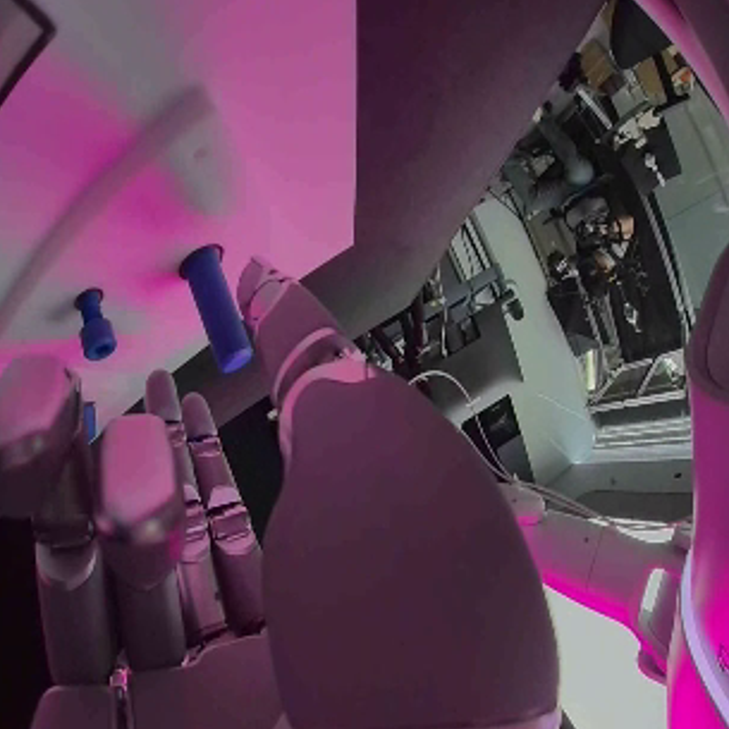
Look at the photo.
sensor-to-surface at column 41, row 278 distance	0.069 meters
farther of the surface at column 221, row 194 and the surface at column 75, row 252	The surface at column 221, row 194
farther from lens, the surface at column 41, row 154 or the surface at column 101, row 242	The surface at column 101, row 242
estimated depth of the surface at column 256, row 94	0.087 meters
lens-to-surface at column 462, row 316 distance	1.518 meters
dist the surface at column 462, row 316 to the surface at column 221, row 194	1.504 meters
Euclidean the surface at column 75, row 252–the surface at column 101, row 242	0.009 meters
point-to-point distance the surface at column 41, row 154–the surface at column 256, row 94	0.063 meters
